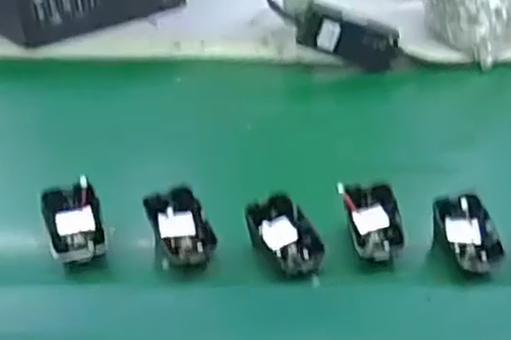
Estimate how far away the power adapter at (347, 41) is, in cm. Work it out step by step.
Endpoints: (296, 21), (397, 56)
Actual size ~ 12.6 cm
Size in the image = sqrt((397 - 296)**2 + (56 - 21)**2) = 107 px
Focal length ~ 700 px
Depth = focal length * actual size / size in the image = 700 * 12.6 / 107 = 82.4 cm
